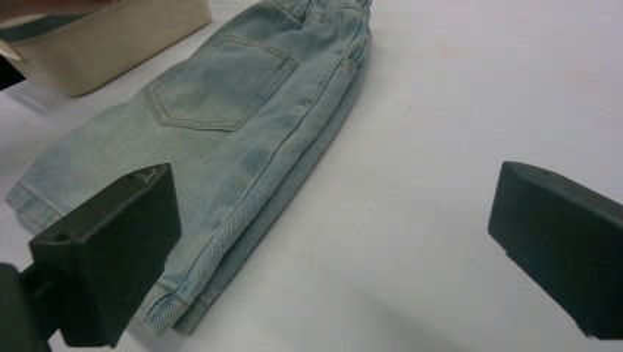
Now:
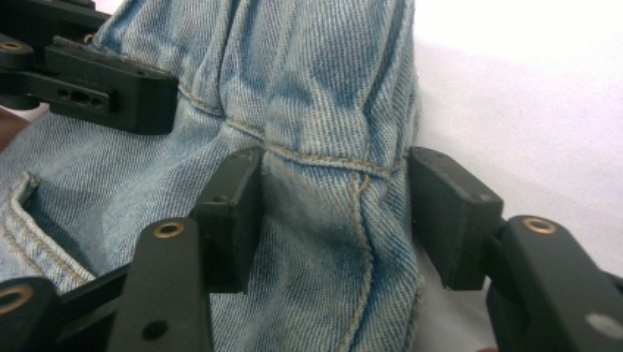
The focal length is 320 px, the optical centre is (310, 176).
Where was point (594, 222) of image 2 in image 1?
[421, 57]
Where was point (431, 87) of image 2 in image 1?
[375, 40]
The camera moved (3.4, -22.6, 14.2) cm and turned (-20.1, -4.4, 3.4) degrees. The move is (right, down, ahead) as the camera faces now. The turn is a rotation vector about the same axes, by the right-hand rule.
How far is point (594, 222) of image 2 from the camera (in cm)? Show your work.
In image 1: (421, 57)
Lens distortion: small
With the camera's turn undone = (421, 57) rotated by (20.1, 4.4, -3.4) degrees = (467, -115)
Parallax in y = -115 - 222 = -337 px
Pixels from centre = -115 - 176 = -291 px
Depth = (focal length × move down - pixels from centre × move ahead) / parallax = (320 × (-22.6) - (-291) × 14.2) / (-337) = (-7232 - (-4132.2)) / (-337) = -3099.8 / (-337) = 9.2 cm
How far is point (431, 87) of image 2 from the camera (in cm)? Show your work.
In image 1: (375, 40)
Lens distortion: small
With the camera's turn undone = (375, 40) rotated by (20.1, 4.4, -3.4) degrees = (408, -135)
Parallax in y = -135 - 87 = -222 px
Pixels from centre = -135 - 176 = -311 px
Depth = (focal length × move down - pixels from centre × move ahead) / parallax = (320 × (-22.6) - (-311) × 14.2) / (-222) = (-7232 - (-4416.2)) / (-222) = -2815.8 / (-222) = 12.7 cm
